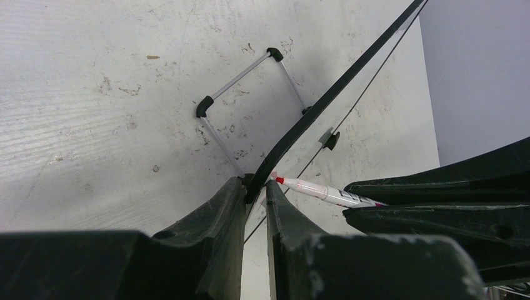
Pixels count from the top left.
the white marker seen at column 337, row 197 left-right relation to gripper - right
